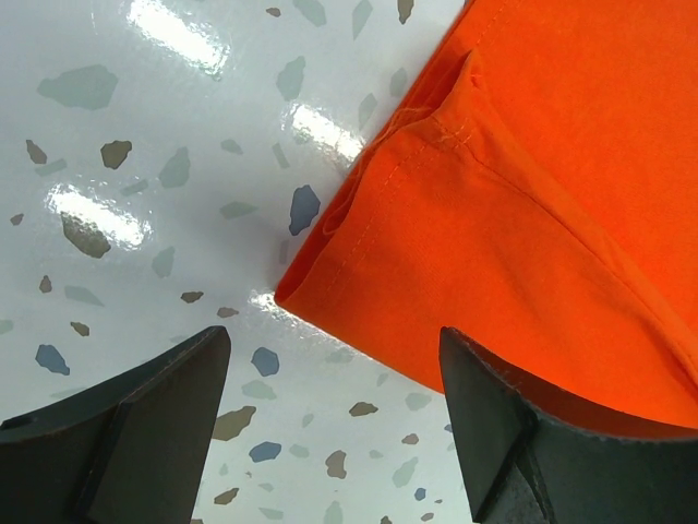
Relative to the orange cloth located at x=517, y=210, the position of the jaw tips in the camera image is lower.
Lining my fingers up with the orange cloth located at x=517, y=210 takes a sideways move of 0.089 metres to the right.
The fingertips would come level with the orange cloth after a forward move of 0.079 metres.
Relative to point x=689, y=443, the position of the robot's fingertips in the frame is higher.
